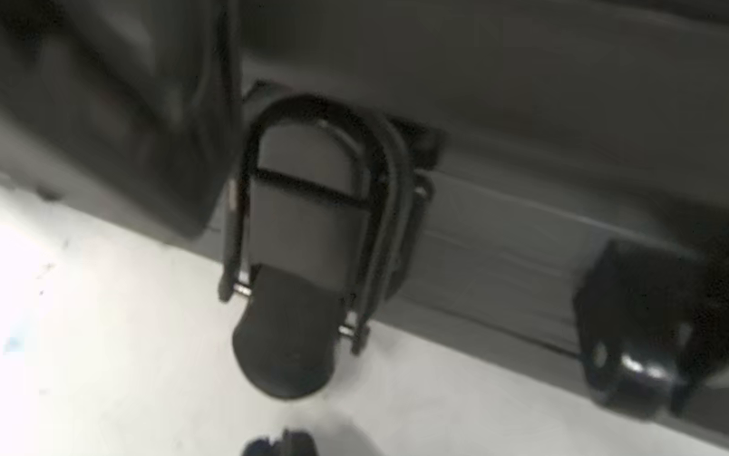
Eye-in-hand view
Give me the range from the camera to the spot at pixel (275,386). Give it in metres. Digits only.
0.119

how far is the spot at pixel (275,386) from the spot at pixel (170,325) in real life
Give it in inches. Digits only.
1.1

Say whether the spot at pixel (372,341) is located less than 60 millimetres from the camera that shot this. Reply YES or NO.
NO

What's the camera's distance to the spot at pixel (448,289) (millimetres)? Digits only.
123

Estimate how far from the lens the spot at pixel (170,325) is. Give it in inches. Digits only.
5.1

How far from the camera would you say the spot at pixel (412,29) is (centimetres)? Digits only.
6.8

